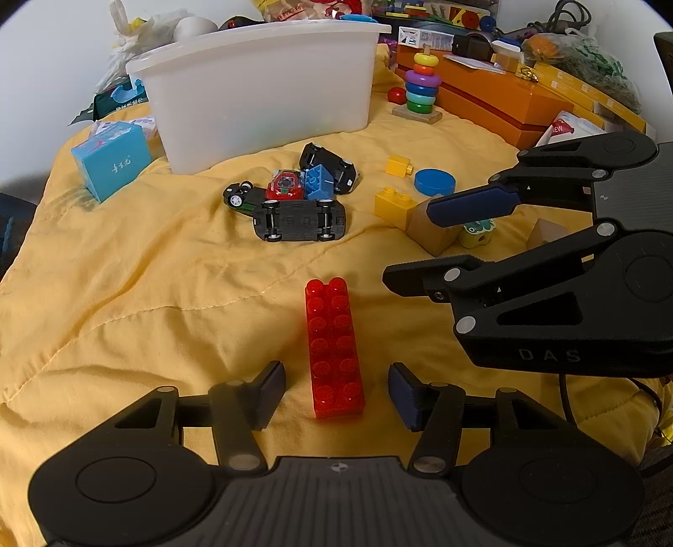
Q: distance from camera to pixel (345,357) in m?
A: Estimated at 0.149 m.
Q: How much distance lies between pixel (383,79) and pixel (531,334), point to point in m?
A: I'd say 0.476 m.
Q: need distance pixel (128,441) to pixel (317,402)
Use m.
A: Estimated: 0.090 m.
Q: is the camera less than 0.2 m away from pixel (383,79)
A: no
Q: I wonder if pixel (484,337) is further away from the camera than pixel (317,402).
A: no
